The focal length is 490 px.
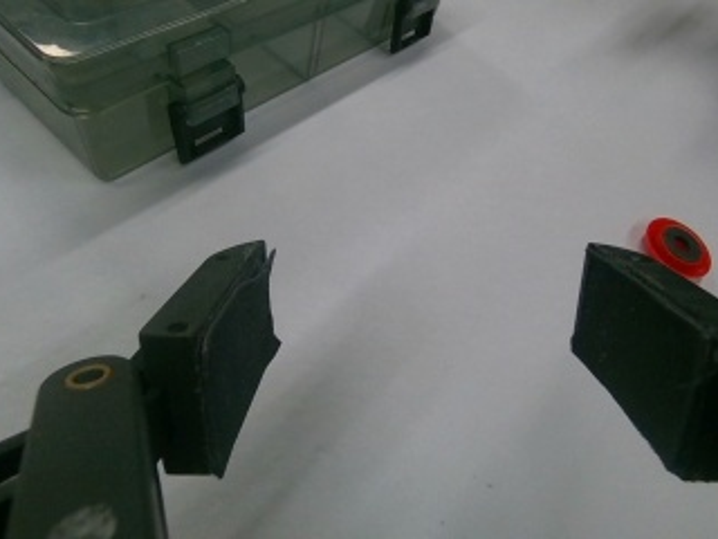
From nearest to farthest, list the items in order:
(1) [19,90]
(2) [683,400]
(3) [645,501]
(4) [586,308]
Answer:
(2) [683,400], (4) [586,308], (3) [645,501], (1) [19,90]

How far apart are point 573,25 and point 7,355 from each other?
322mm

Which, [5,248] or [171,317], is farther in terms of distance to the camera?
[5,248]

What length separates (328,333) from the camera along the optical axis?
0.502ft

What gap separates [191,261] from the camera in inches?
6.18

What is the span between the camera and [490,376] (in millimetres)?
156

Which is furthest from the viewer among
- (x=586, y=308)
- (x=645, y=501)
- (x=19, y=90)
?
(x=19, y=90)

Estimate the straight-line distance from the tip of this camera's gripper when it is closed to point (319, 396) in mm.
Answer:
53

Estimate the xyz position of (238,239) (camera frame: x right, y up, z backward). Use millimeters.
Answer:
(-40, 10, -165)

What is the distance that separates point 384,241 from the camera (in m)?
0.176

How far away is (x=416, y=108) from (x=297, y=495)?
6.50 inches

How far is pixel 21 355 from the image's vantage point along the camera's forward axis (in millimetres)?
133

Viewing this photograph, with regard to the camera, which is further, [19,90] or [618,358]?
[19,90]

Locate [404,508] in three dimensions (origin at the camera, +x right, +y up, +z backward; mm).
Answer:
(12, -64, -131)

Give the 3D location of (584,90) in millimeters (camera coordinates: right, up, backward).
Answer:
(120, 95, -255)

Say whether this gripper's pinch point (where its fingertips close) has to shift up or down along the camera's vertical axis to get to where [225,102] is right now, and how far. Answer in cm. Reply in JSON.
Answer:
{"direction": "up", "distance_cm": 5.8}

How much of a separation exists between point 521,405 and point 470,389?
1.8 centimetres

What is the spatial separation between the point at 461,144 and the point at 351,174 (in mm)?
56

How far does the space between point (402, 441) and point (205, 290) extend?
83 millimetres

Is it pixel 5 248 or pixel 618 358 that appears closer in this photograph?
pixel 618 358

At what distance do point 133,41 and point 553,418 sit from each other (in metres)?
0.166

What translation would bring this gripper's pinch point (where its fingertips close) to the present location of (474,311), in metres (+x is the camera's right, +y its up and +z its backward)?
(0.027, -0.012, -0.057)

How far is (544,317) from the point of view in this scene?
0.172 meters

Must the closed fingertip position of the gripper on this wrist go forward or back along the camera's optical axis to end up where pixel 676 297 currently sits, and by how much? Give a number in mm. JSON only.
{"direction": "back", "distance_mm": 36}

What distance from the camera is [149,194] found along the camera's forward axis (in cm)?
16.7

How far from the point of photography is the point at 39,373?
0.131 m

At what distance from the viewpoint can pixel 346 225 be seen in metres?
0.176
